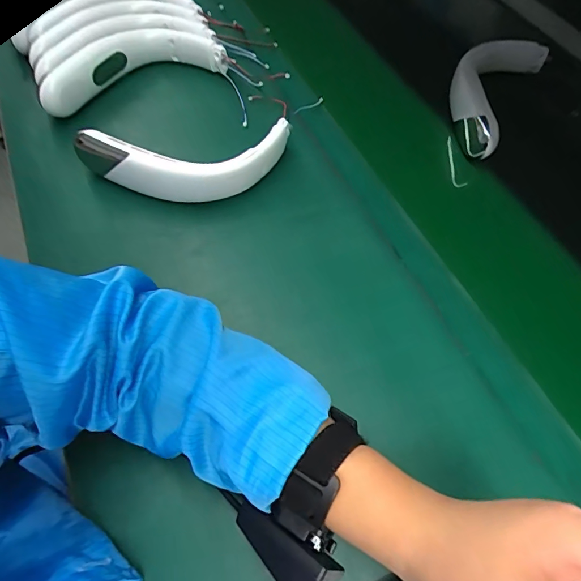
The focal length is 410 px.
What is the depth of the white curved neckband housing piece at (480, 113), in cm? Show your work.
Endpoints: (532, 41), (467, 156)
Real size ≈ 17.4 cm
Size in pixels = √((532 − 467)² + (156 − 41)²) = 132 px
Depth = focal length × real size ÷ size in pixels = 410 × 17.4 ÷ 132 = 54.0 cm
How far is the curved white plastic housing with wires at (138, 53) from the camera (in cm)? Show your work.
Endpoints: (39, 100), (224, 48)
Real size ≈ 26.8 cm
Size in pixels = √((224 − 39)² + (100 − 48)²) = 192 px
Depth = focal length × real size ÷ size in pixels = 410 × 26.8 ÷ 192 = 57.2 cm
